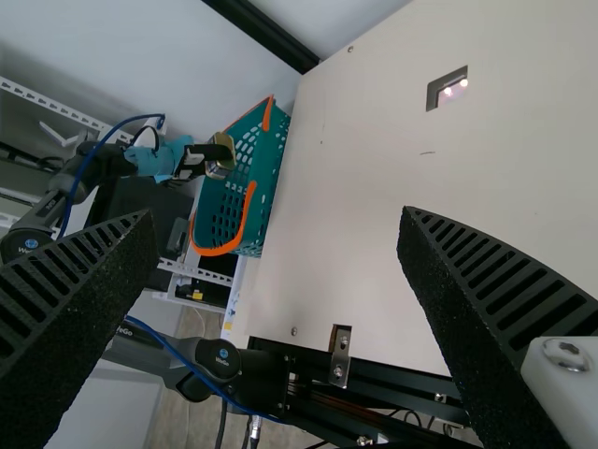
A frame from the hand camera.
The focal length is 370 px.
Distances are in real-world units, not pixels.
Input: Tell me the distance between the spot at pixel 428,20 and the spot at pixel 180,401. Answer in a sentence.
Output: A string stretched from the spot at pixel 428,20 to the spot at pixel 180,401 would measure 102.7 in.
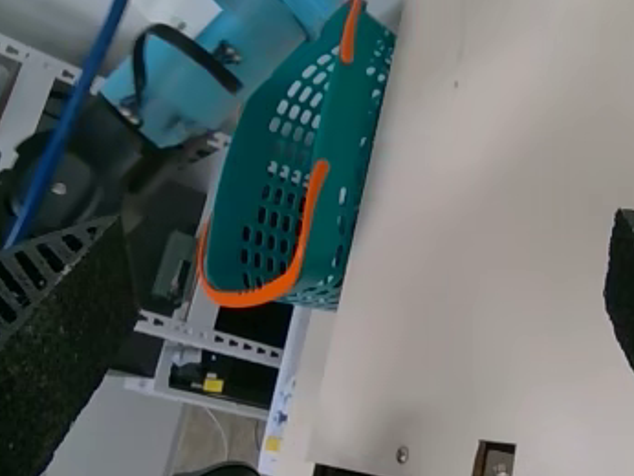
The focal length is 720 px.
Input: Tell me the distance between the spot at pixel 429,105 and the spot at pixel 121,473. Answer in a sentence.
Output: A string stretched from the spot at pixel 429,105 to the spot at pixel 121,473 would measure 95.8 in.
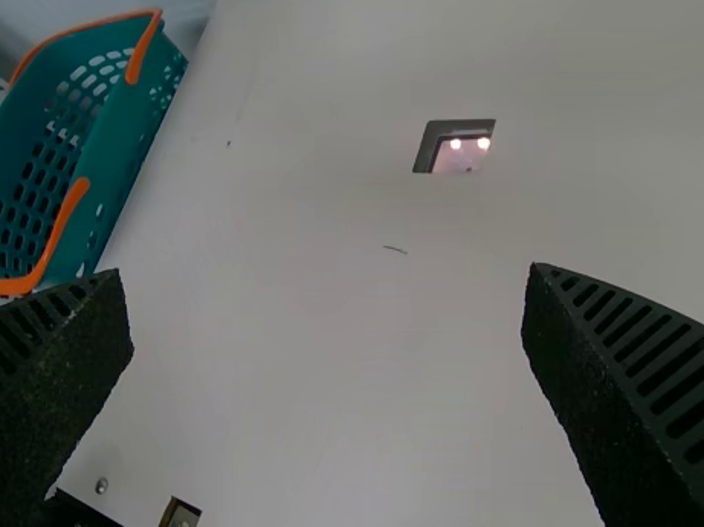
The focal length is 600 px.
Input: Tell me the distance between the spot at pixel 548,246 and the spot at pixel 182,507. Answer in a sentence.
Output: A string stretched from the spot at pixel 548,246 to the spot at pixel 182,507 would measure 14.1 in.
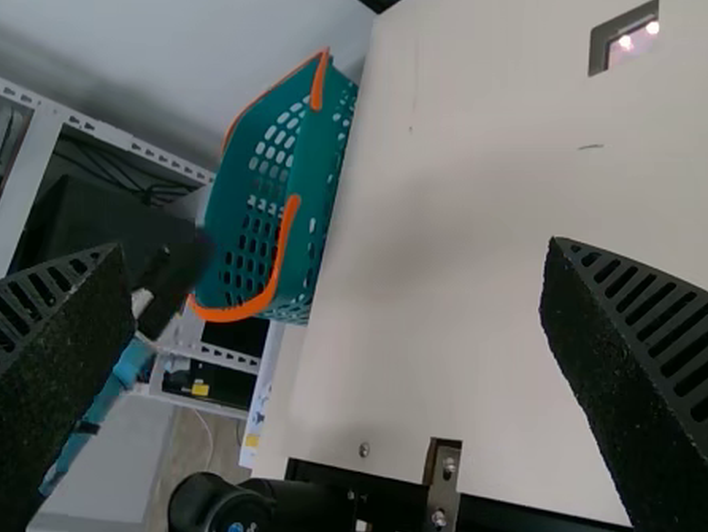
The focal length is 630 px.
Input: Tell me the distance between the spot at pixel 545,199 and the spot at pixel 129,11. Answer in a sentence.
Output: A string stretched from the spot at pixel 545,199 to the spot at pixel 129,11 would measure 34.2 in.
